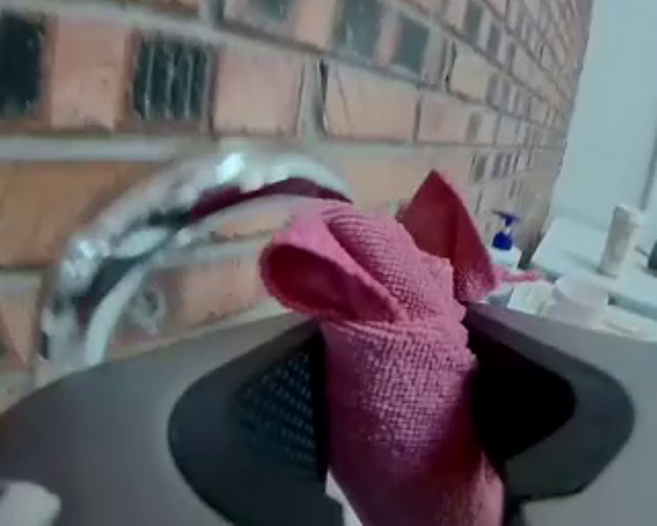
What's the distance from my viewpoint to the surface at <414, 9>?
Estimated at 0.190 meters.
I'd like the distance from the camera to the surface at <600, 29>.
Looks like 0.657 meters.
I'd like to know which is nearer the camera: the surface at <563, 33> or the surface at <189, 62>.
The surface at <189, 62> is nearer the lens.
